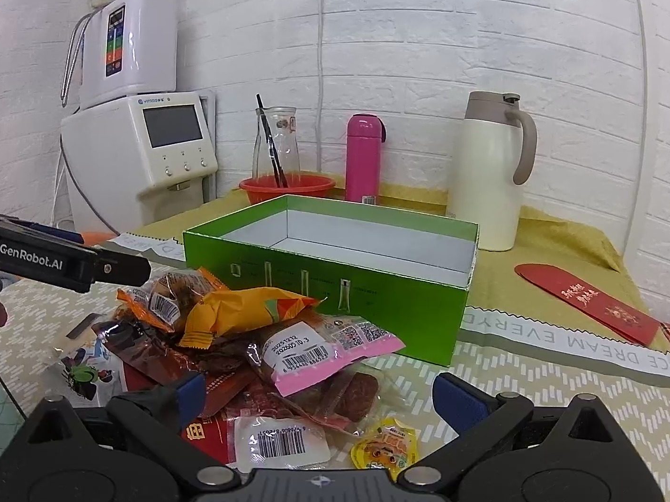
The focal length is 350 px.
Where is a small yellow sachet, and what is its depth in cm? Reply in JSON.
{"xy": [221, 313], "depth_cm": 19.6}
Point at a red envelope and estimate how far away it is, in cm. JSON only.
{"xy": [621, 317], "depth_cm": 32.1}
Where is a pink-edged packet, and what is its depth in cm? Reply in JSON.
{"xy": [297, 354], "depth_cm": 17.9}
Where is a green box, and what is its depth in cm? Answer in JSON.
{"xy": [408, 296], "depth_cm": 25.5}
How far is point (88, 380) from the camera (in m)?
0.196
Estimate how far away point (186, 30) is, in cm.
72.2
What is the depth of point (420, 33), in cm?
52.8
